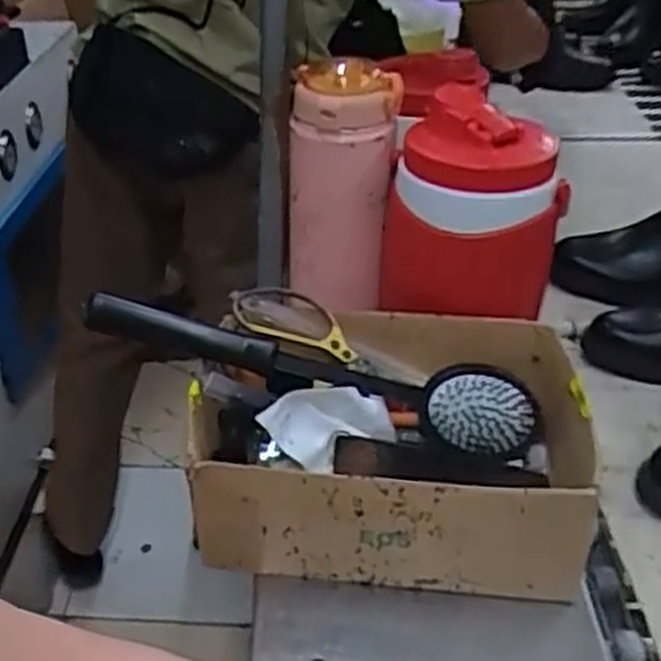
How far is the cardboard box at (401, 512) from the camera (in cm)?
64.7
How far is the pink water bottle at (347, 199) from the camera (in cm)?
78.5
